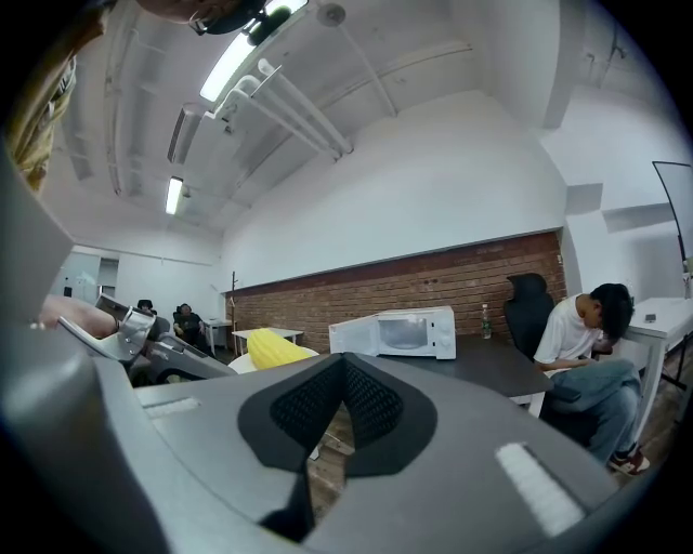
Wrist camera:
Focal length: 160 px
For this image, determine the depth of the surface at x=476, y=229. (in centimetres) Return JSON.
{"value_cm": 95.2}

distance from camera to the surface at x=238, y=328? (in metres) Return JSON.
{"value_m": 3.052}

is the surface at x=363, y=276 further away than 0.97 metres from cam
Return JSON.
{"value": true}

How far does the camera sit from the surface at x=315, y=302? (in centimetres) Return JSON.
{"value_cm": 187.2}

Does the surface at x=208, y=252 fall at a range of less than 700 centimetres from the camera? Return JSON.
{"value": true}

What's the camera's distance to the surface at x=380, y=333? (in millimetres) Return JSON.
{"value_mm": 945}

